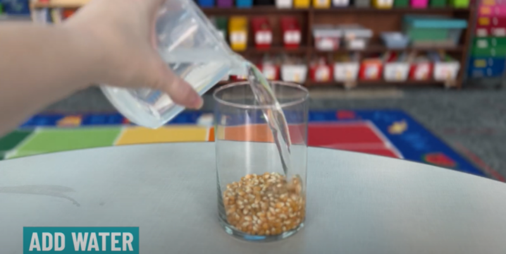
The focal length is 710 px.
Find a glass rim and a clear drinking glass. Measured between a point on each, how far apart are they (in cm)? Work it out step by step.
Glass rim: at (262, 106), depth ≈ 65.6 cm
Clear drinking glass: at (259, 163), depth ≈ 68.7 cm
Difference in the image plane ≈ 5.5 cm
Depth difference = 68.7 - 65.6 = 3.1 cm
Distance = sqrt(difference in the image plane^2 + depth difference^2) = sqrt(5.5^2 + 3.1^2) = 6.3 cm
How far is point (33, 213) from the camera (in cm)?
69.9
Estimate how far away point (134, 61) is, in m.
0.614
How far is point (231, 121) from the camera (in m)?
0.670
